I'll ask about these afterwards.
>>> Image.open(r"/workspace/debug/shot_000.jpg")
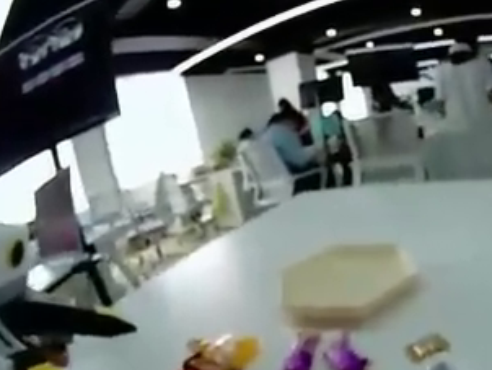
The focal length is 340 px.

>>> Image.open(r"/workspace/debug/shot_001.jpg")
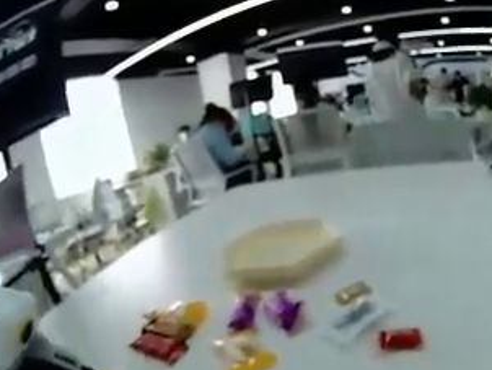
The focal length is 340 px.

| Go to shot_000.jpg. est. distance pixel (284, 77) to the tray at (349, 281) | 6.29 m |
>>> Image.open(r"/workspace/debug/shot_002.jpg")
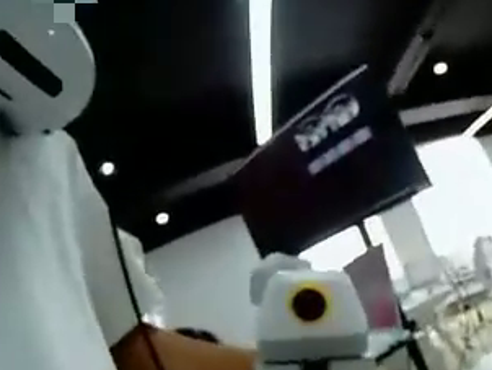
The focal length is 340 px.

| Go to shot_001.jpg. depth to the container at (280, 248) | 0.60 m |
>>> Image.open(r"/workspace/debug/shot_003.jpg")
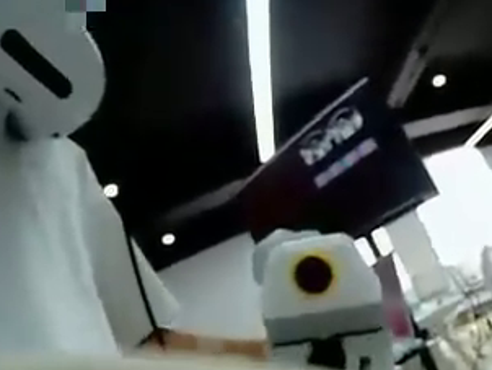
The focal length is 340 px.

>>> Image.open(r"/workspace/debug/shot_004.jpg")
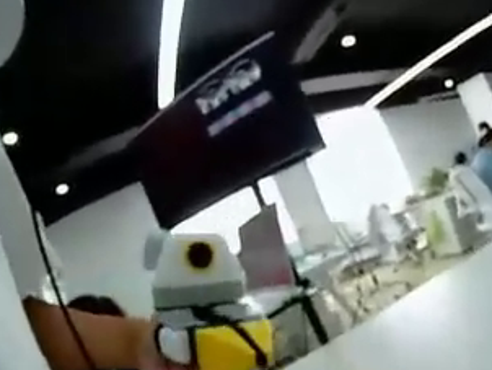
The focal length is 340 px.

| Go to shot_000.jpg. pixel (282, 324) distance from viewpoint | 0.44 m |
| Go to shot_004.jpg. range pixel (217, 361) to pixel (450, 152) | 6.18 m |
